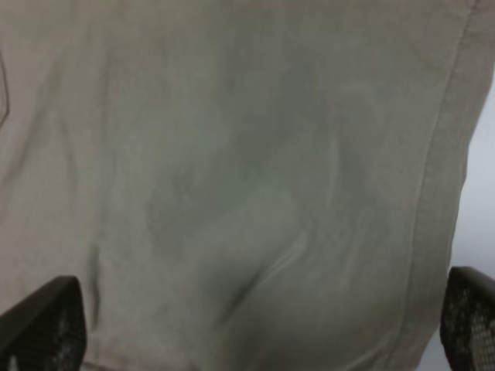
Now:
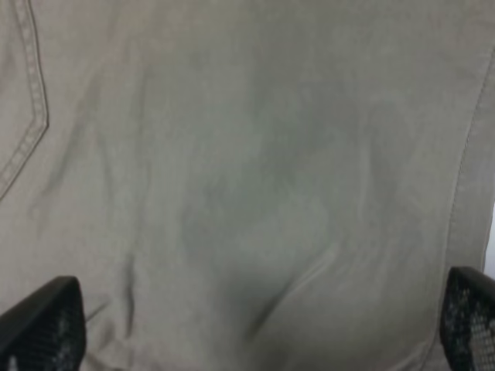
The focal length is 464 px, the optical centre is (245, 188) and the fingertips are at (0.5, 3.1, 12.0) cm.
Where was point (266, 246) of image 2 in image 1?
[234, 238]
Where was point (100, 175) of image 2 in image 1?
[63, 164]
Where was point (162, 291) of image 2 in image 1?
[128, 282]
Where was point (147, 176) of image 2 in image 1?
[111, 166]
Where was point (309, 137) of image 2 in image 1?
[277, 129]
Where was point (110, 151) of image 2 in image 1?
[72, 138]
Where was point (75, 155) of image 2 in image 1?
[36, 143]
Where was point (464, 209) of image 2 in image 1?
[431, 201]
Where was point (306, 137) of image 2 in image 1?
[274, 129]
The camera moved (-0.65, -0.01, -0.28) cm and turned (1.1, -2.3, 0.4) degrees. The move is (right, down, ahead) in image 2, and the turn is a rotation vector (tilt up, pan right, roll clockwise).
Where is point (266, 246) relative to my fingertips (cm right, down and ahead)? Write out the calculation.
Match in image 1: (234, 238)
Lens distortion: small
With the camera's turn undone = (234, 238) rotated by (-1.1, 2.3, -0.4) degrees = (253, 247)
Parallax in x = 253 − 266 = -13 px
Pixels from centre = 253 − 245 = 8 px
Depth = (focal length × move right − pixels from centre × move ahead) ÷ parallax = (464 × (-0.65) − 8 × (-0.28)) ÷ (-13) = (-301.6 − (-2.24)) ÷ (-13) = -299.36 ÷ (-13) = 23.0 cm
Right of the camera = (x − centre x) × depth ÷ focal length = (266 − 245) × 23.0 ÷ 464 = 1.0 cm
Down from the camera = (y − centre y) × depth ÷ focal length = (246 − 188) × 23.0 ÷ 464 = 2.9 cm
Offset = (right, down, depth) − fingertips = (1.0, 2.9, 23.0) − (0.5, 3.1, 12.0) = (0.5, -0.2, 11.0) cm
Would closing now pinch that exact spot? no
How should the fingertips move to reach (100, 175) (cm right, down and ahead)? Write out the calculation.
Match in image 1: (63, 164)
Lens distortion: small
With the camera's turn undone = (63, 164) rotated by (-1.1, 2.3, -0.4) degrees = (84, 174)
Parallax in x = 84 − 100 = -16 px
Pixels from centre = 84 − 245 = -161 px
Depth = (focal length × move right − pixels from centre × move ahead) ÷ parallax = (464 × (-0.65) − (-161) × (-0.28)) ÷ (-16) = (-301.6 − 45.08) ÷ (-16) = -346.68 ÷ (-16) = 21.7 cm
Right of the camera = (x − centre x) × depth ÷ focal length = (100 − 245) × 21.7 ÷ 464 = -6.8 cm
Down from the camera = (y − centre y) × depth ÷ focal length = (175 − 188) × 21.7 ÷ 464 = -0.6 cm
Offset = (right, down, depth) − fingertips = (-6.8, -0.6, 21.7) − (0.5, 3.1, 12.0) = (-7.3, -3.7, 9.7) cm
Would closing now pinch that exact spot? no
